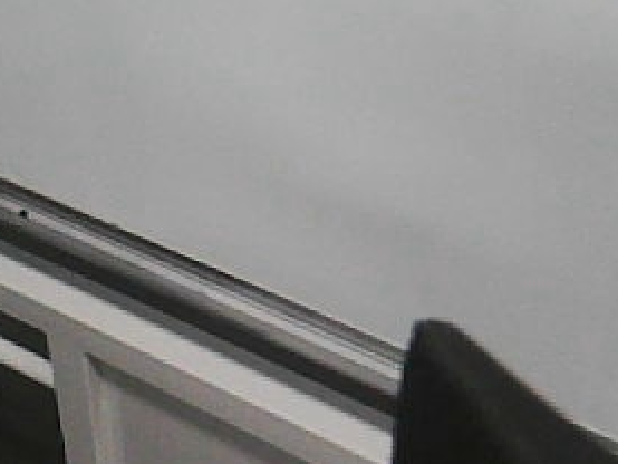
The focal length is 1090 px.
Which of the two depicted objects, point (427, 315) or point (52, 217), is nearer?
point (427, 315)

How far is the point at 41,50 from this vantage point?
340 millimetres

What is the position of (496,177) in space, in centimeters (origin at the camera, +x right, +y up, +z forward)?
(4.7, 1.4, 28.7)

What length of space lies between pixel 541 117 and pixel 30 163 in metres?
0.191

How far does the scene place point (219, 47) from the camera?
0.994 feet

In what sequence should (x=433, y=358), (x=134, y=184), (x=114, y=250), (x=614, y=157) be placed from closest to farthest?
(x=433, y=358) < (x=614, y=157) < (x=134, y=184) < (x=114, y=250)

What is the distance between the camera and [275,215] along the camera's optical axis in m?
0.336

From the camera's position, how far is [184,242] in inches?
14.44

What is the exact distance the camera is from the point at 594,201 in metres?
0.278

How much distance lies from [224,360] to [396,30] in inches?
6.79

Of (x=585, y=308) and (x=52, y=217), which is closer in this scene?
(x=585, y=308)

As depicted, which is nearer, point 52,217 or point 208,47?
point 208,47

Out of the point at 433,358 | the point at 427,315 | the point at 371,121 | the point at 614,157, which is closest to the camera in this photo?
the point at 433,358

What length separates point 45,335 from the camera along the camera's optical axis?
0.460 meters

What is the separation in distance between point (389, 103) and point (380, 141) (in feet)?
0.045

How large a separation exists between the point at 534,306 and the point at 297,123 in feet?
0.263

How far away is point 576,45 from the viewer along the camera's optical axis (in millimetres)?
253

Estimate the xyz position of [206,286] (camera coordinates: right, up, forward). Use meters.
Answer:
(-0.035, -0.019, 0.371)

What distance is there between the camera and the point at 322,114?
301 mm

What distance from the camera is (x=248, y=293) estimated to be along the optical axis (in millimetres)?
366

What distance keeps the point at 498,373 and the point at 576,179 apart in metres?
0.180

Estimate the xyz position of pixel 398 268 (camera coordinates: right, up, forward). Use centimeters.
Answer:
(2.5, -1.0, 32.6)
